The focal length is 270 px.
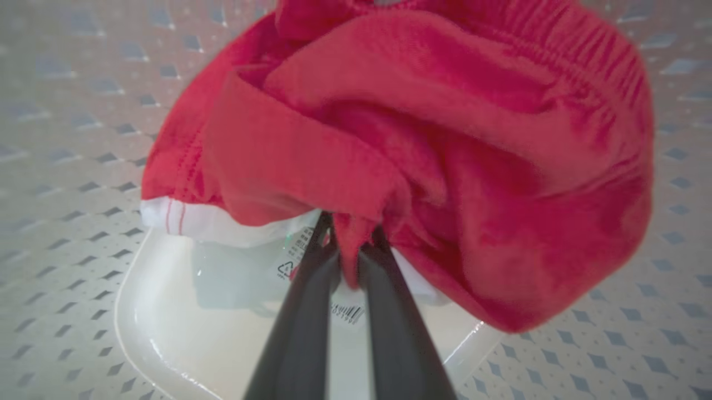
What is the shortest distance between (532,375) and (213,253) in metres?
0.174

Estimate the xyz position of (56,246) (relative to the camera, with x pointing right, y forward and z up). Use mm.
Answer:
(-123, 105, -23)

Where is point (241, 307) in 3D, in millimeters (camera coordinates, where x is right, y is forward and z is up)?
(-69, 162, -71)

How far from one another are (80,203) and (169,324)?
9.2 centimetres

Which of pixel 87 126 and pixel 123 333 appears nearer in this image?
pixel 87 126

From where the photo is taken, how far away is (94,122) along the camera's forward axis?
90 mm

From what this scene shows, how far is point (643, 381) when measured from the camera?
8.9 cm

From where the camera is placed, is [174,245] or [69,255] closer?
[69,255]

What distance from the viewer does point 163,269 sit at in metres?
0.154

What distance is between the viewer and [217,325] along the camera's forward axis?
0.164 metres

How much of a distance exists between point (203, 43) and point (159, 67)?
0.018 m

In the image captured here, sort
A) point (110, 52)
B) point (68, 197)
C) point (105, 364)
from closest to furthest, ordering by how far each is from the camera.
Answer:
1. point (110, 52)
2. point (68, 197)
3. point (105, 364)

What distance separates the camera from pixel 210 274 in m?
0.158

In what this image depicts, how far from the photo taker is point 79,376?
4.78 inches

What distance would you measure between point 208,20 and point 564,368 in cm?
20.0

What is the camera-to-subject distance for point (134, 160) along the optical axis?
0.115m

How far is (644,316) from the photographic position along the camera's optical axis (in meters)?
0.098
